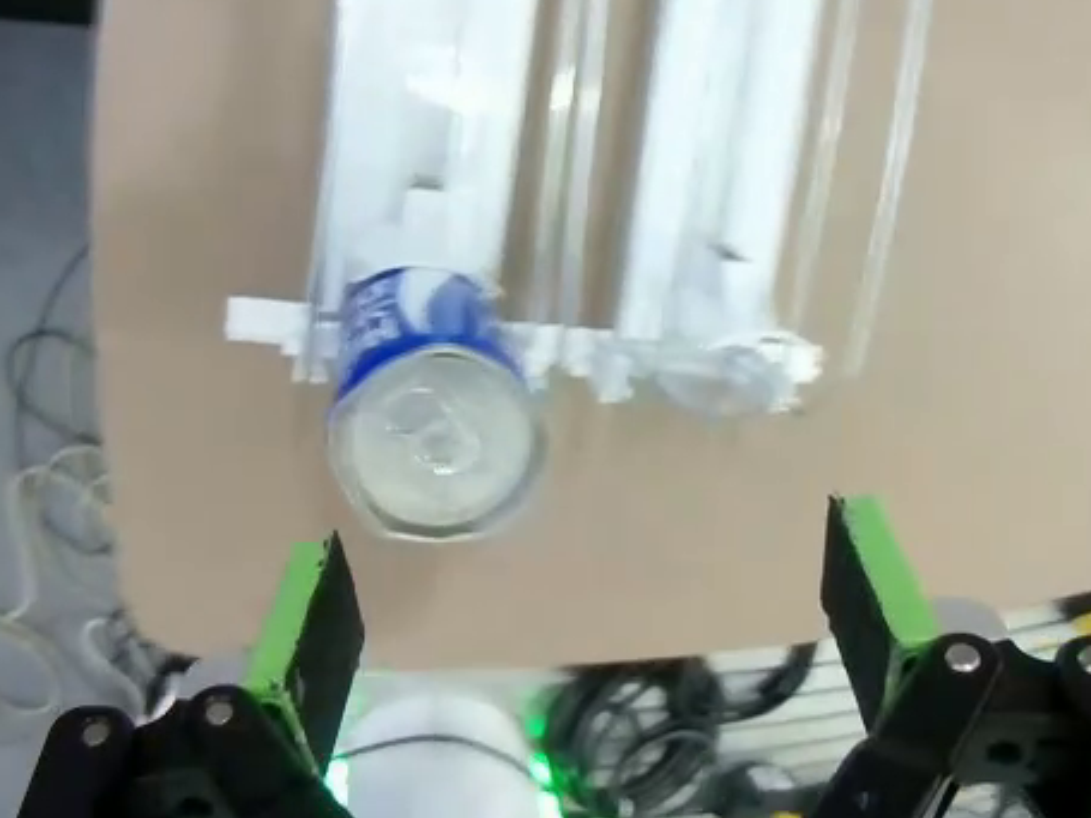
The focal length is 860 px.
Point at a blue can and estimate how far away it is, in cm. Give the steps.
Position in the image: (435, 416)
Edges: (334, 403), (533, 403)
Size in the image = 533 - 334 = 199 px
Real size ≈ 4.7 cm
Distance from the camera = focal length * real size / size in the image = 860 * 4.7 / 199 = 20.3 cm
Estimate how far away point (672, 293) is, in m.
0.350
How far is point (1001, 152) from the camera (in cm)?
38.0
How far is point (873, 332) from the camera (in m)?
0.389
